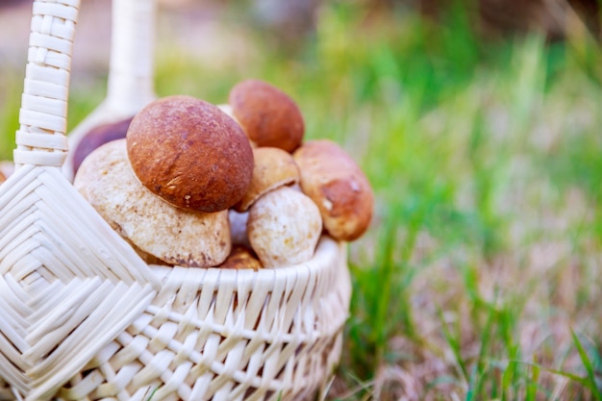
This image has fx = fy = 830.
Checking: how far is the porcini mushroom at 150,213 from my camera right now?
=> 432mm.
